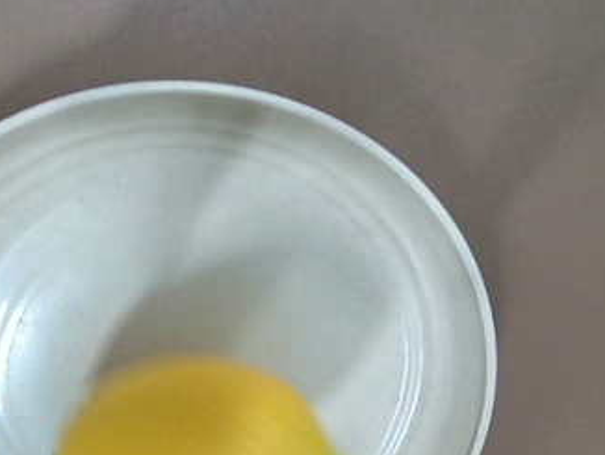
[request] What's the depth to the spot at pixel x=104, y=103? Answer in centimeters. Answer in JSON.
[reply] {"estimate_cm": 18.6}
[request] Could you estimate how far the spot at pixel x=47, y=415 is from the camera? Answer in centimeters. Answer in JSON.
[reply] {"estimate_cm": 22.2}
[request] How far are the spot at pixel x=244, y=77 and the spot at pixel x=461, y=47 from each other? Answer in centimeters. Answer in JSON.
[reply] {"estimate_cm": 6.5}
